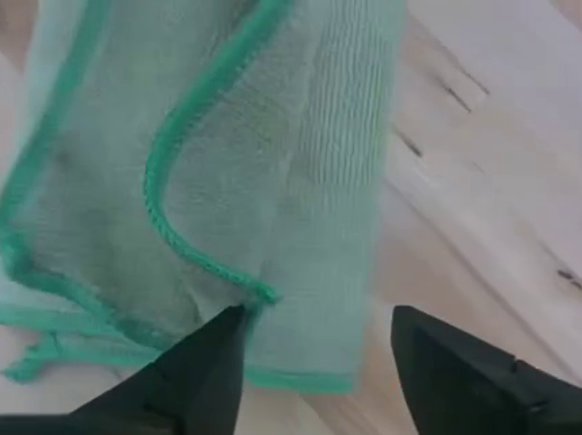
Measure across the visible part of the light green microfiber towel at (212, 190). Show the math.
Actual span ~ 13.8 cm
Opposite edges: (5, 184), (374, 196)
Span in pixels = sqrt((374 - 5)**2 + (196 - 184)**2) = 369 px
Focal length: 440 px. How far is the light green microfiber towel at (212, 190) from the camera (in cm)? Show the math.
Distance from the camera = focal length * actual span / span in pixels = 440 * 13.8 / 369 = 16.5 cm
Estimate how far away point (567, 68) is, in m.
0.169
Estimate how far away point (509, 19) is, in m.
0.171
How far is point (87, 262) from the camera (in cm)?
16.0
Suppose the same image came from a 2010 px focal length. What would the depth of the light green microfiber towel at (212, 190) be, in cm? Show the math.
Distance from the camera = focal length * actual span / span in pixels = 2010 * 13.8 / 369 = 75.2 cm
